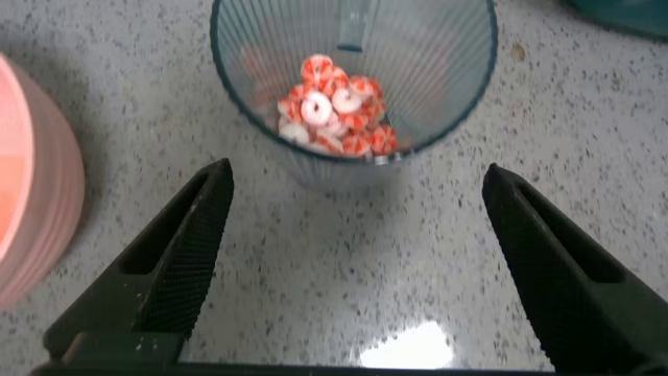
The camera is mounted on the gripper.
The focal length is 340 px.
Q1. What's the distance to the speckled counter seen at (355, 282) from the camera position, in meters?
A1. I'd say 0.189 m.

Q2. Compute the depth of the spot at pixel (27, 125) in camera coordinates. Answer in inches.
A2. The spot at pixel (27, 125) sits about 4.9 in away.

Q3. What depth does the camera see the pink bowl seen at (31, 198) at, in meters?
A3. About 0.122 m.

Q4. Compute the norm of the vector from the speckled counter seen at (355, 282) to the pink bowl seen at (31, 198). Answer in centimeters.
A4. approx 14.9 cm

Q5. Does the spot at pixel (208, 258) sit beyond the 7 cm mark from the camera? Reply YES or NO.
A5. YES

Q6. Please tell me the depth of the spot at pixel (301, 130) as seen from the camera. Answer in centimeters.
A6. About 16.9 cm from the camera.

